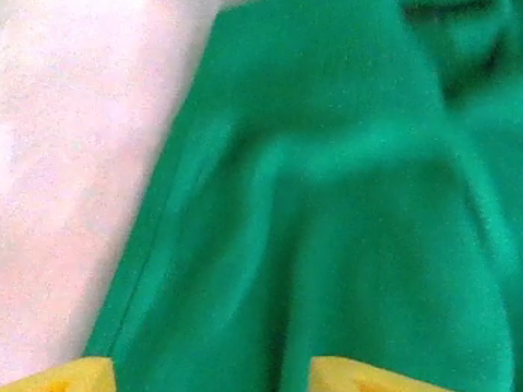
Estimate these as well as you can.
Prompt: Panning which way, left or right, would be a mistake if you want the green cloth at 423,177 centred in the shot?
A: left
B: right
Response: A

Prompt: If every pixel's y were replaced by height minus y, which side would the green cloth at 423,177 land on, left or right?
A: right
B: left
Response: A

